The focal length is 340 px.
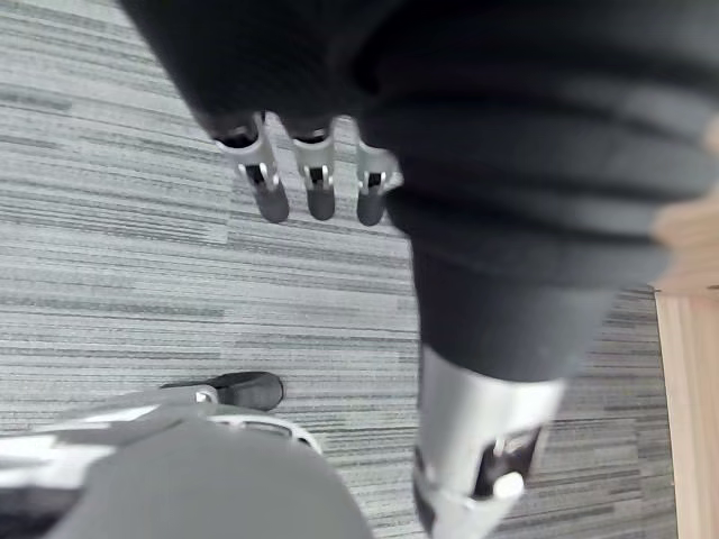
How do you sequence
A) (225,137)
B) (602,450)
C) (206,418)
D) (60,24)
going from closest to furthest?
(225,137), (206,418), (60,24), (602,450)

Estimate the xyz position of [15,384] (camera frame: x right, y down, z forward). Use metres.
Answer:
(-0.493, 0.147, 0.469)

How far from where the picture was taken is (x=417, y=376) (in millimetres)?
664

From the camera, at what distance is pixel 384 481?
61.7 centimetres

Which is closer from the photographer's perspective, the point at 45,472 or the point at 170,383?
the point at 45,472

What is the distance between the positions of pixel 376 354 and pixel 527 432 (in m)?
0.597

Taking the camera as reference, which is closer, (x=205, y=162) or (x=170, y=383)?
(x=170, y=383)

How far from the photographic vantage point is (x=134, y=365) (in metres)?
0.518

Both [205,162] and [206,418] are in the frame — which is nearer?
[206,418]

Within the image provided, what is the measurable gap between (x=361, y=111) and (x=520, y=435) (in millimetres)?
62

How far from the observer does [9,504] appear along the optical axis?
0.374ft

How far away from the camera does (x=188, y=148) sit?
59.3cm

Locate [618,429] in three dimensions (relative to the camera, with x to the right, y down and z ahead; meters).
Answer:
(0.597, 0.359, 0.813)

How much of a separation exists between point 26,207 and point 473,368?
2.302 feet

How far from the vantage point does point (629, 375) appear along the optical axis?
85.2cm

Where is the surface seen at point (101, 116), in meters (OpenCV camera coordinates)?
(-0.435, -0.266, 0.554)

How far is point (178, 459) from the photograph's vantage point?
0.124m

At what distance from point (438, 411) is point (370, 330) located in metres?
0.589

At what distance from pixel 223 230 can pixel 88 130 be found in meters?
0.254

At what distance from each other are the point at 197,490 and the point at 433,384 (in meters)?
0.098

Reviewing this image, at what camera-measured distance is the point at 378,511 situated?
0.604 metres

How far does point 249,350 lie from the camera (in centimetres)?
57.4

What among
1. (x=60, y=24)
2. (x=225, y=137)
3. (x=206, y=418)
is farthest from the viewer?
(x=60, y=24)
